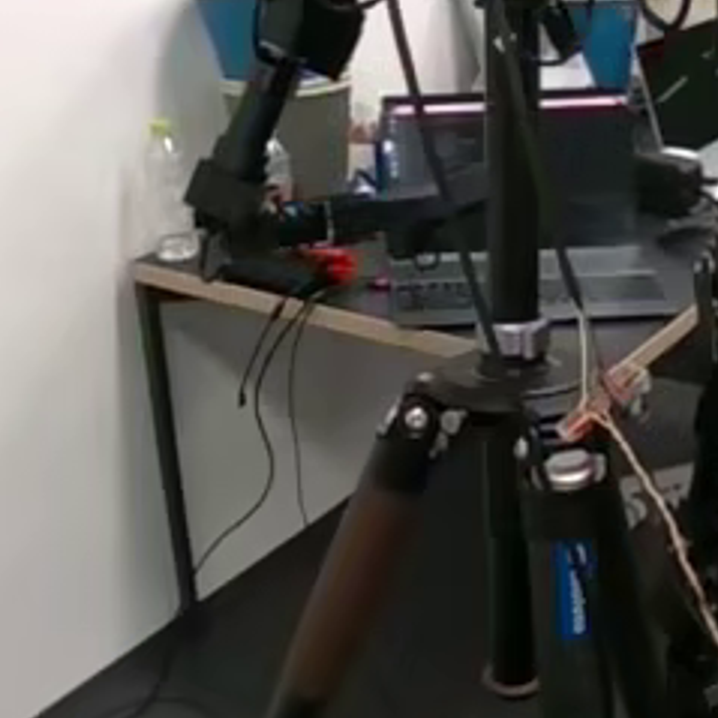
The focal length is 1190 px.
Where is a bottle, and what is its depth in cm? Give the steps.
Location: (157, 172)
Edges: (156, 121), (180, 260)
Apparent size = √((180 - 156)² + (260 - 121)²) = 141 px
Physical size ≈ 20.7 cm
Depth = focal length × physical size / apparent size = 1190 × 20.7 / 141 = 174.7 cm
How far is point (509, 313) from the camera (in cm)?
69.5
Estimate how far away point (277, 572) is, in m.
2.250
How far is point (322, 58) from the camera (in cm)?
77.7
